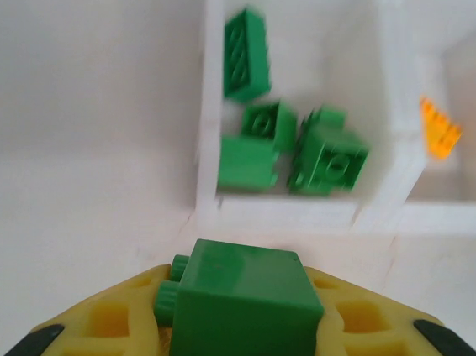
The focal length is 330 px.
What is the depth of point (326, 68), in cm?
27.5
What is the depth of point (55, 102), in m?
0.24
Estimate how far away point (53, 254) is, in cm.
21.7
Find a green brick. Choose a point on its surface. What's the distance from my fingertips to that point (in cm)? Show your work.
Where the fingertips would meet: pixel (238, 287), depth ≈ 9.4 cm
Green brick: pixel (244, 307), depth ≈ 6.1 cm
Ahead = object depth - fingertip depth = 6.1 - 9.4 = -3.3 cm
Right of the fingertips ≈ 0.1 cm
Down from the fingertips ≈ -0.9 cm
Total distance = sqrt(ahead^2 + right^2 + down^2) = sqrt((-3.3)^2 + 0.1^2 + (-0.9)^2) = 3.4 cm
